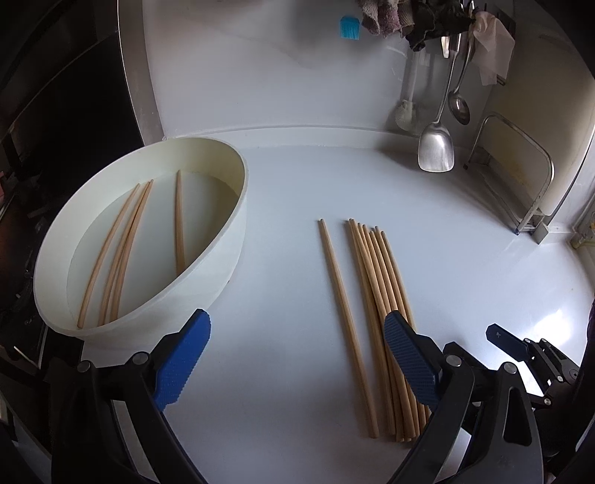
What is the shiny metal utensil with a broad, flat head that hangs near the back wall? A metal spatula.
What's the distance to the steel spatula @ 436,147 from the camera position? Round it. approximately 32 cm
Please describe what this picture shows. Black gripper arms with blue pads are positioned over a white counter holding a group of thin wooden sticks and a white oval basin with more sticks inside, while utensils hang near the back wall.
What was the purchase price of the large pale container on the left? The photo cannot show its price.
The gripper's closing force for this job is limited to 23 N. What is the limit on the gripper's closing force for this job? 23 N.
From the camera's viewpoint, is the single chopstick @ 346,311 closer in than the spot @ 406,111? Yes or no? yes
